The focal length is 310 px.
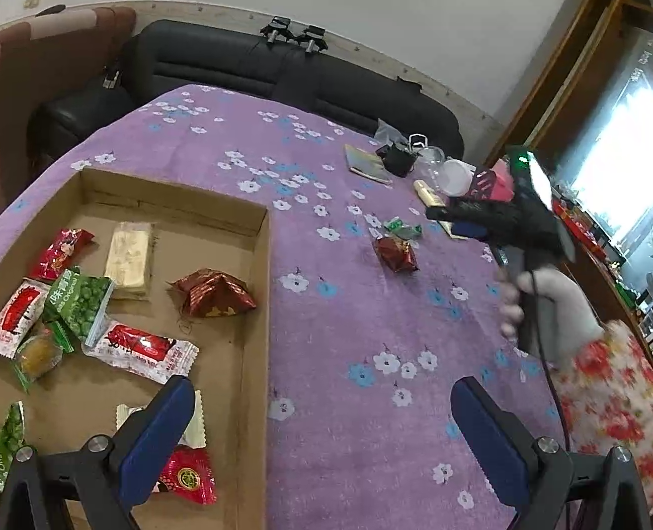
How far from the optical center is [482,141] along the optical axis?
1.712 metres

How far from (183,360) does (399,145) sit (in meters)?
0.555

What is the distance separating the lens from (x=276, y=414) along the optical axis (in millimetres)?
187

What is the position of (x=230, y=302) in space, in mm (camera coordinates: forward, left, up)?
(208, 67, -26)

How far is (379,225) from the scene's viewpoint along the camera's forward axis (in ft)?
1.358

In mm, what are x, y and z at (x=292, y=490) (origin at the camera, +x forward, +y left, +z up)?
(151, 21, -137)

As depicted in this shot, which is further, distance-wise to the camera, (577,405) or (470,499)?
(577,405)

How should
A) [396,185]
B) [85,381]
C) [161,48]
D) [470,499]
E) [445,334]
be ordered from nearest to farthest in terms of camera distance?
[85,381]
[470,499]
[445,334]
[396,185]
[161,48]

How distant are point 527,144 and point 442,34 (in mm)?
768

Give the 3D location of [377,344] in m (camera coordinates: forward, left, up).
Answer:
(0.268, -0.045, -0.071)

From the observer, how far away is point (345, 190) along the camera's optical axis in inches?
17.65

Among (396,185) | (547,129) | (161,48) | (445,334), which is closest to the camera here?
(445,334)

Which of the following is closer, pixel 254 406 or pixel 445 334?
pixel 254 406

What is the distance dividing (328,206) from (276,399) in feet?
0.856

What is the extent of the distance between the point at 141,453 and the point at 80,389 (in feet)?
0.418

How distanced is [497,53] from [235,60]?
1479 millimetres

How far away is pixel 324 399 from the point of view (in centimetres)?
21.0

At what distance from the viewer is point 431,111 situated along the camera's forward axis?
1446 mm

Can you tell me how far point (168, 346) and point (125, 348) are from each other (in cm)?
2.9

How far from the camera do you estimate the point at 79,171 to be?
21.7 centimetres

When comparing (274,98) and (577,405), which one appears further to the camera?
(274,98)

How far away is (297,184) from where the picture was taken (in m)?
0.405

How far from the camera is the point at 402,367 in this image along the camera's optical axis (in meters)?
0.259
